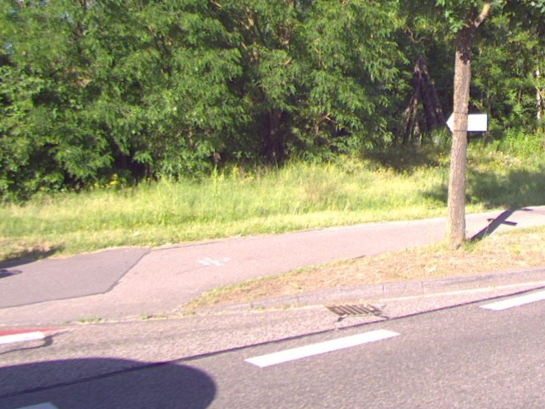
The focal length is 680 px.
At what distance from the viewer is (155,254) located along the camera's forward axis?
9.75m

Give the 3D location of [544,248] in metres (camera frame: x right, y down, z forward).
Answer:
(3.87, 0.60, 9.42)

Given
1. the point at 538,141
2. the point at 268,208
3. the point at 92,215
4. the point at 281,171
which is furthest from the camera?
the point at 538,141

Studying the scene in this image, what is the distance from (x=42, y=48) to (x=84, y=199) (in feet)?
11.4

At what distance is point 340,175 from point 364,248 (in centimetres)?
830

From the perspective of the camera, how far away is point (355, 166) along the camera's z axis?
832 inches

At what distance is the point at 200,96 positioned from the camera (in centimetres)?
1620

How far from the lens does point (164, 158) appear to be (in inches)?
653

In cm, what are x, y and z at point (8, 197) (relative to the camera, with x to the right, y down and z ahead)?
(-535, -17, 1470)

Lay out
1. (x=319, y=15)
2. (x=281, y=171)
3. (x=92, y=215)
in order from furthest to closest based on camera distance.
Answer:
1. (x=281, y=171)
2. (x=319, y=15)
3. (x=92, y=215)

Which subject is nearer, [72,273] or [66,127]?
[72,273]

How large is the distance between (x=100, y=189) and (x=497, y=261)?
9.40 m

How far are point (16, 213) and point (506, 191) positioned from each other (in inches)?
477

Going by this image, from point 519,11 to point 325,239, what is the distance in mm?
4450

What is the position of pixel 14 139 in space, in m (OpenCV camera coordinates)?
(-5.22, -1.30, 14.54)

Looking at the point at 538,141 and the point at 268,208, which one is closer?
the point at 268,208

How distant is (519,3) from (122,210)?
7.58 metres

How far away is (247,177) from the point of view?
17.8m

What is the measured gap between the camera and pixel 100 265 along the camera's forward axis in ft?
30.2

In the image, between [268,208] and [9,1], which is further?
[9,1]

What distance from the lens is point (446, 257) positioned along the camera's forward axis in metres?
8.66

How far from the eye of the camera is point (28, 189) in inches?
587

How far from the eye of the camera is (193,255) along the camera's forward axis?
9.80m
